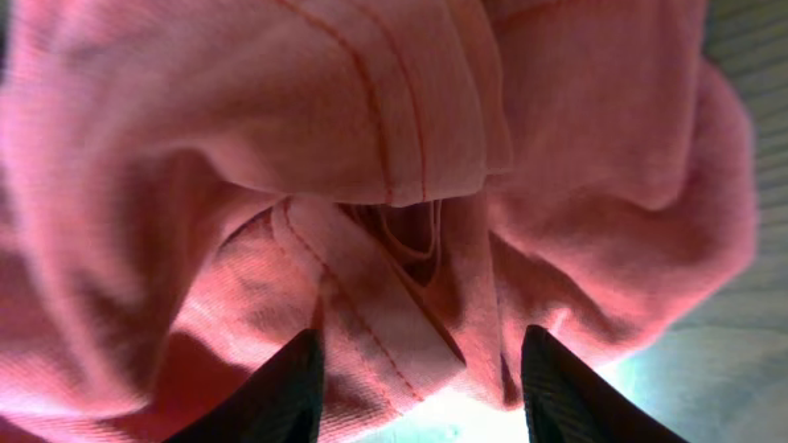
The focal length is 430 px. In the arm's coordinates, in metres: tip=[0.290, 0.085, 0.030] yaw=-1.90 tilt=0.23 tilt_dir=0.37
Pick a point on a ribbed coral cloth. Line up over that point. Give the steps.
Ribbed coral cloth: at (406, 160)
Spot straight below the gripper: (426, 330)
Gap right in the picture: about -0.003 m
Gap up in the picture: about 0.044 m
Picture right, in the arm's axes = (cos(yaw), sin(yaw)) = (cos(-1.90), sin(-1.90)) = (-0.323, -0.946)
Picture up, in the arm's axes = (-sin(yaw), cos(yaw)) = (0.946, -0.323)
Move = gap right * picture right + gap up * picture up = -0.003 * (-0.323, -0.946) + 0.044 * (0.946, -0.323) = (0.043, -0.011) m
New position = tip + move = (0.290, 0.085) + (0.043, -0.011) = (0.333, 0.074) m
Length of the move = sqrt(0.043^2 + (-0.011)^2) = 0.044 m
Lined up to begin with (within 0.02 m)? 0.044 >= 0.02, so no
